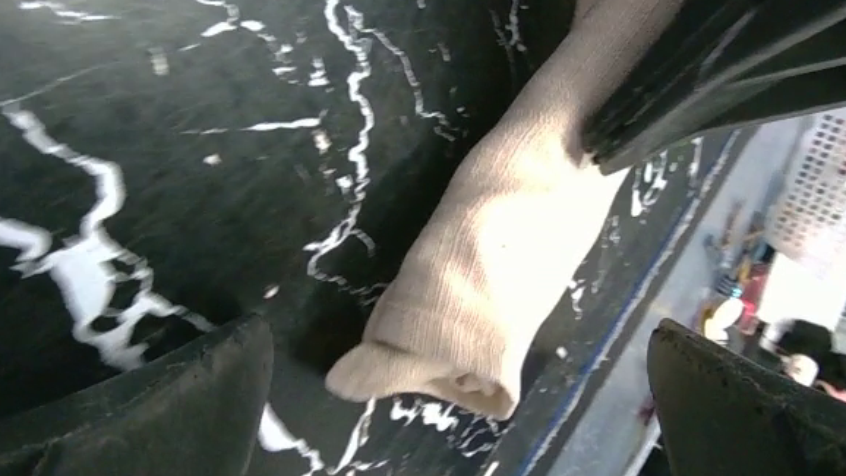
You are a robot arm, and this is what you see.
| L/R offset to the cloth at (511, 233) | 1.4cm to the right |
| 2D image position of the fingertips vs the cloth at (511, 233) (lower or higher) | lower |
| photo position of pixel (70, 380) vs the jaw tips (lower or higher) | lower |
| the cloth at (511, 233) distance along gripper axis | 3.0cm |
